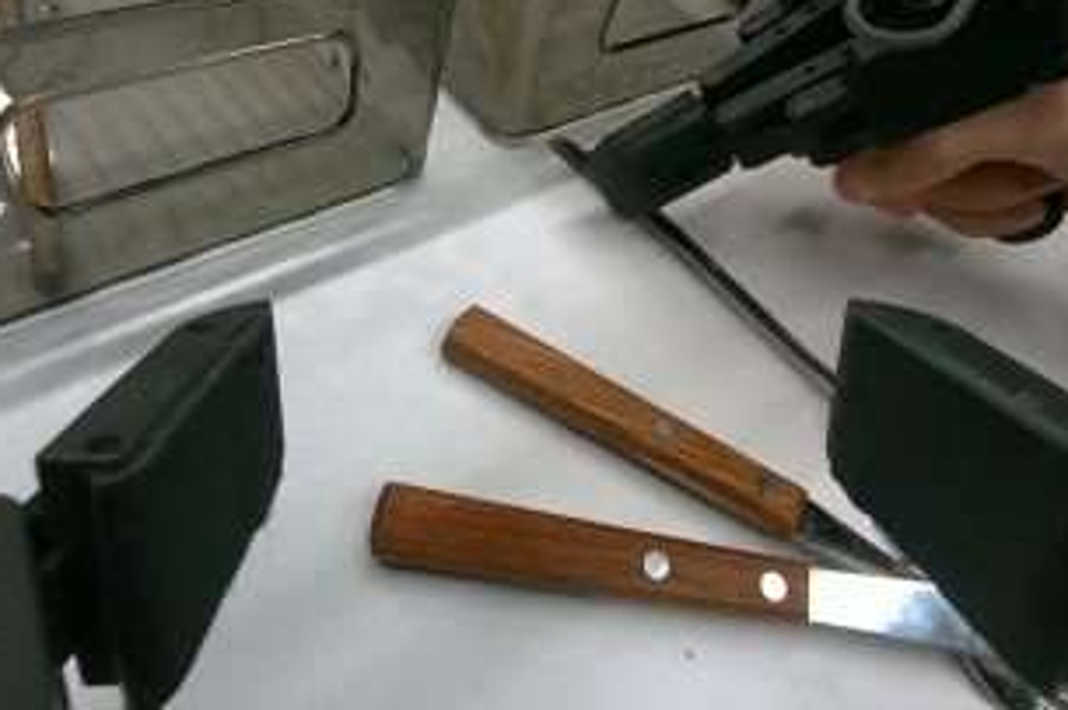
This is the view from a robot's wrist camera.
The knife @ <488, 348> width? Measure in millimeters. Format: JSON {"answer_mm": 14}
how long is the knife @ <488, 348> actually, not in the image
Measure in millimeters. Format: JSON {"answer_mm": 126}
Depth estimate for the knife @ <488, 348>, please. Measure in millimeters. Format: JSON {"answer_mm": 199}
